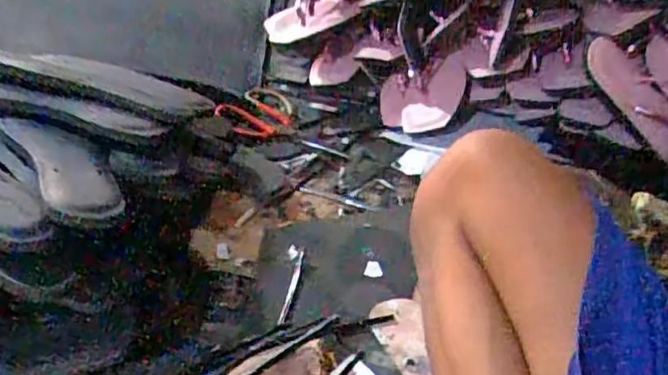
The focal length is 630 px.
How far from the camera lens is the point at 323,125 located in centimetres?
93.6

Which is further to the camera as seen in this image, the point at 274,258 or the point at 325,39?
the point at 325,39

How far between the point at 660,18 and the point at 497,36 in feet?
0.718

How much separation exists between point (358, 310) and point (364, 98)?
1.318 ft

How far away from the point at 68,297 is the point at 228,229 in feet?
0.776

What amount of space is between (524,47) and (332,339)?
0.513 meters

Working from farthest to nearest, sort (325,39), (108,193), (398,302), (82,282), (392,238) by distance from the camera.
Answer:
1. (325,39)
2. (392,238)
3. (398,302)
4. (108,193)
5. (82,282)

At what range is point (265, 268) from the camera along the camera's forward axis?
0.732 metres

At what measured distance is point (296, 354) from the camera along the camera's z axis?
55.7cm

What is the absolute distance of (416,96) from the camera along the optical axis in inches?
37.98

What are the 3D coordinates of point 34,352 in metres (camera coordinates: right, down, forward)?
(-0.255, 0.140, 0.531)

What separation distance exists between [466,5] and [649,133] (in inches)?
12.23

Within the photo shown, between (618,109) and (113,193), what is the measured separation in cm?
62.3

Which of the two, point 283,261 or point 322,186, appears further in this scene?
point 322,186

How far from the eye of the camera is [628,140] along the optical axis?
83.9 cm

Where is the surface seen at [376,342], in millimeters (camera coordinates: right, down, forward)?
(43, 157, 632)

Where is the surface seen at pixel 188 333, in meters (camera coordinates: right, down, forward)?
(-0.130, 0.131, 0.561)

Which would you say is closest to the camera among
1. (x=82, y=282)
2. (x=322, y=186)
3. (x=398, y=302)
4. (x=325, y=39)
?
(x=82, y=282)

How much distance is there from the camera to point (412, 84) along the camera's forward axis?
96.4 cm

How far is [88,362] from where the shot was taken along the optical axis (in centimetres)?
54.0

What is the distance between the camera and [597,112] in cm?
85.4

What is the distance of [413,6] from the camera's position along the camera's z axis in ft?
3.226
